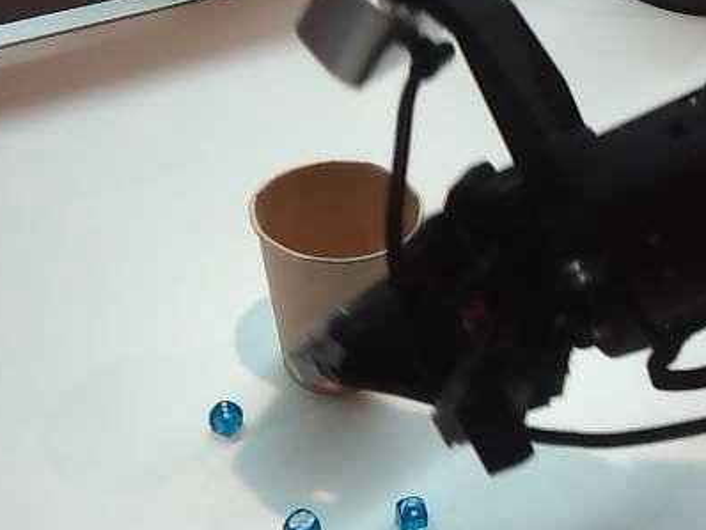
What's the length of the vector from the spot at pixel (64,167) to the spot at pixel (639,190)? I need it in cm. 42.2 cm
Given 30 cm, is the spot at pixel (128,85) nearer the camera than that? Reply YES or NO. NO
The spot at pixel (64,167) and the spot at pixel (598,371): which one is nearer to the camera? The spot at pixel (598,371)
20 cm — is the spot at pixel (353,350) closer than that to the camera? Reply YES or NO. NO
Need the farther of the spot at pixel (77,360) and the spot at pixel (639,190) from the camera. The spot at pixel (77,360)
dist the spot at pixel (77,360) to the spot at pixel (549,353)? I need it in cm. 28.1 cm
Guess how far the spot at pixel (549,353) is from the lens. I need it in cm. 18.6 cm
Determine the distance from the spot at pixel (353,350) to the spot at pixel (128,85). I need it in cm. 43.1 cm
